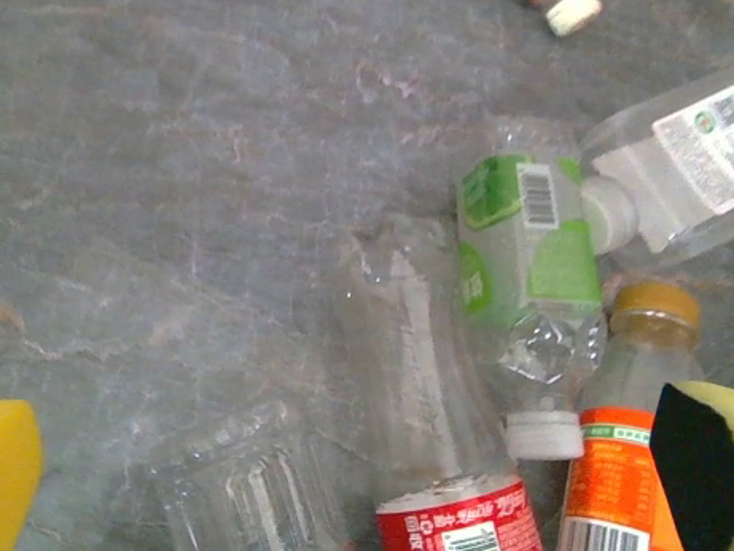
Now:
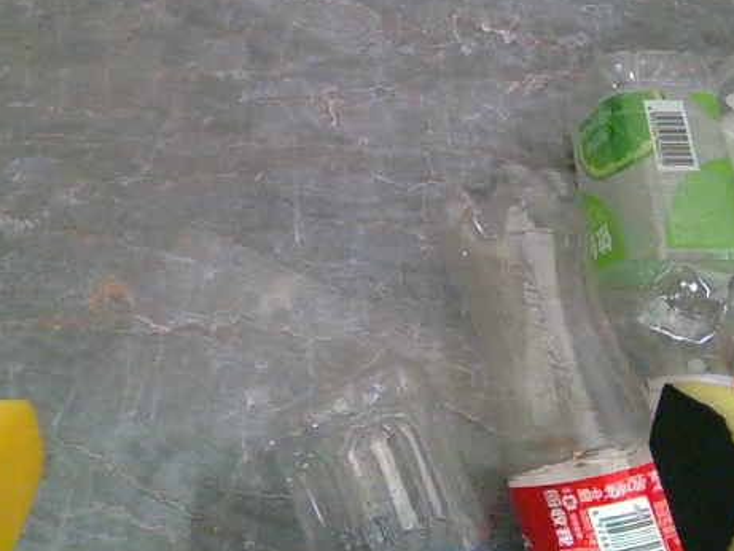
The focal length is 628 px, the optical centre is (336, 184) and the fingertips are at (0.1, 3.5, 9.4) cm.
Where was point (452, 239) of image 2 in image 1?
[341, 278]
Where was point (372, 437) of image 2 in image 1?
[250, 467]
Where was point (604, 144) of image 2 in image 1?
[481, 199]
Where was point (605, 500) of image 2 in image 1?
[457, 525]
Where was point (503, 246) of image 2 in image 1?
[386, 288]
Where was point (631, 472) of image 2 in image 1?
[480, 499]
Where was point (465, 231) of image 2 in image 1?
[353, 272]
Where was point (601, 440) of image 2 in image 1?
[458, 470]
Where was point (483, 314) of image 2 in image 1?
[363, 350]
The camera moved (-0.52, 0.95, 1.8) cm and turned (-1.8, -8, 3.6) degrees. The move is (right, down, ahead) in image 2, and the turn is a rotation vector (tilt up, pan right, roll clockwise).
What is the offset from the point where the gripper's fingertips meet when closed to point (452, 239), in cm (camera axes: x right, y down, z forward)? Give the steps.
In image 1: (341, 278)
Lens distortion: small, but the point shifts too little to triangulate reliably
Depth ≈ 28.5 cm
Right of the camera = (x - centre x) × depth / focal length = (452 - 336) × 28.5 / 628 = 5.3 cm
Down from the camera = (y - centre y) × depth / focal length = (239 - 184) × 28.5 / 628 = 2.5 cm
Offset = (right, down, depth) - fingertips = (5.3, 2.5, 28.5) - (0.1, 3.5, 9.4) = (5.2, -1.0, 19.1) cm
Between the fingers? no
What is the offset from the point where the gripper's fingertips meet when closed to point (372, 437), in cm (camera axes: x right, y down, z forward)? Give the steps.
In image 1: (250, 467)
Lens distortion: small, but the point shifts too little to triangulate reliably
Depth ≈ 20.9 cm
Right of the camera = (x - centre x) × depth / focal length = (372 - 336) × 20.9 / 628 = 1.2 cm
Down from the camera = (y - centre y) × depth / focal length = (437 - 184) × 20.9 / 628 = 8.4 cm
Offset = (right, down, depth) - fingertips = (1.2, 8.4, 20.9) - (0.1, 3.5, 9.4) = (1.1, 4.9, 11.5) cm
Between the fingers? no
